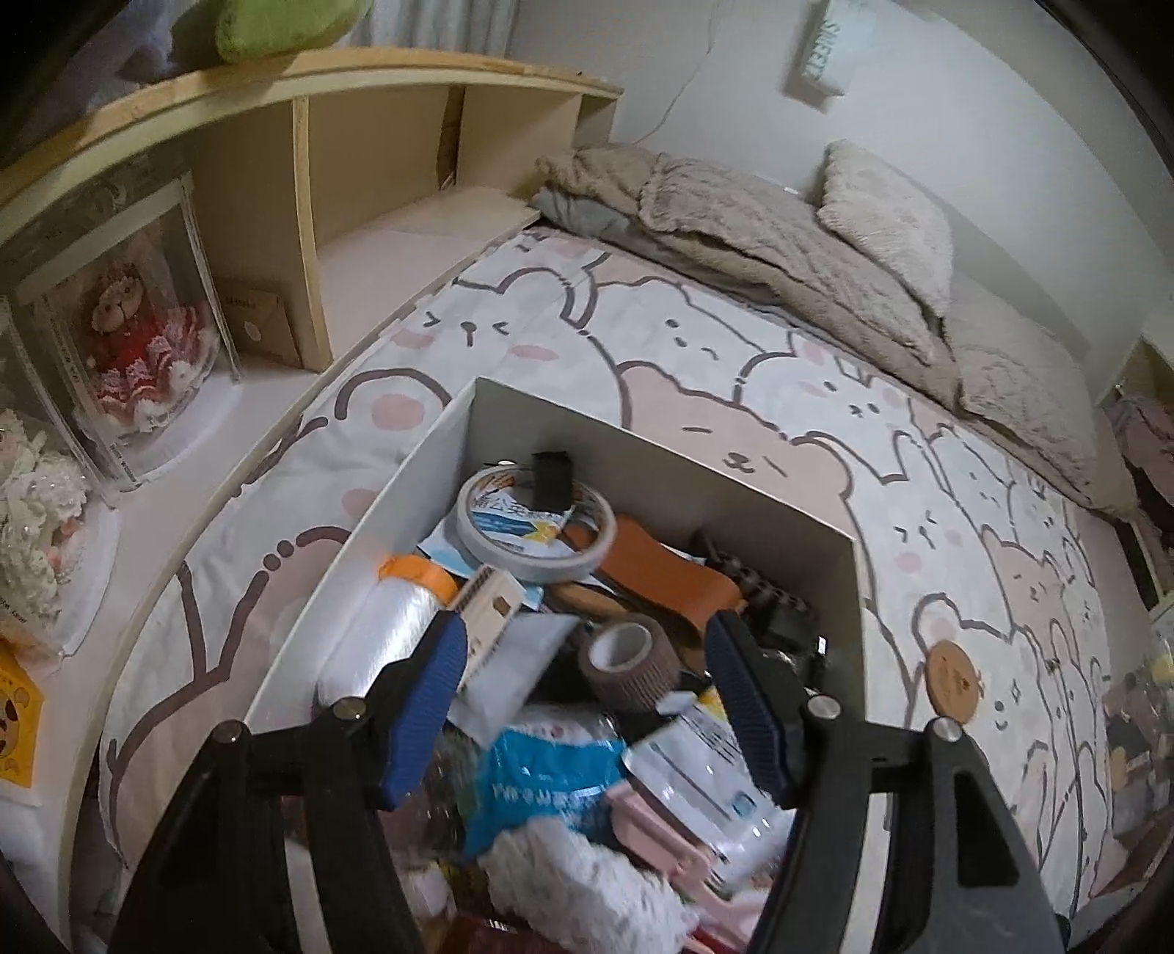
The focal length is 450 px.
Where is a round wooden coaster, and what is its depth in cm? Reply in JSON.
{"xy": [952, 680], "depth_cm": 32.0}
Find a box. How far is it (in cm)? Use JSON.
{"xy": [674, 494], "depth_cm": 27.0}
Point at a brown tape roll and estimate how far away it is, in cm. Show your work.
Location: (629, 664)
Endpoints: (590, 688), (671, 643)
Apparent span = √((671 - 590)² + (688 - 643)²) = 93 px
True span ≈ 4.0 cm
Distance from the camera = focal length · true span / apparent span = 450 · 4.0 / 93 = 19.4 cm
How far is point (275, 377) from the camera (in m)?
0.328
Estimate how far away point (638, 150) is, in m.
0.805
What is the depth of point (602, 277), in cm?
61.2
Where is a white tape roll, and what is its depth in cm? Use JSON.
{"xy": [580, 564], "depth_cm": 22.3}
